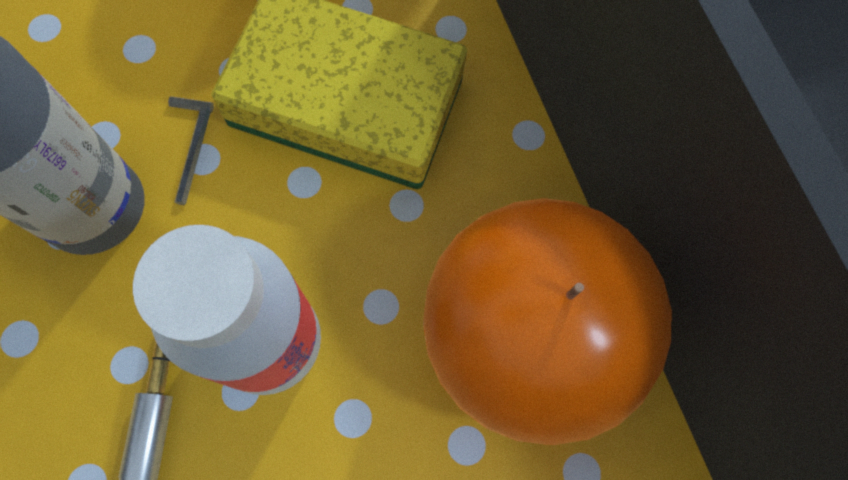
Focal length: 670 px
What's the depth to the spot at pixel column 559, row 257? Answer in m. 0.195 m
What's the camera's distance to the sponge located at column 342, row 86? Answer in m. 0.263 m
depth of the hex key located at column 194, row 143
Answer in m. 0.277 m
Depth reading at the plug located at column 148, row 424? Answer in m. 0.236 m
